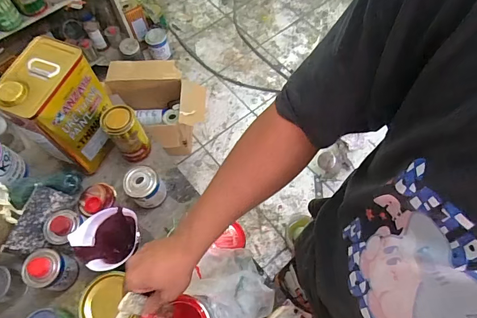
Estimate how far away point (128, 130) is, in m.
0.737
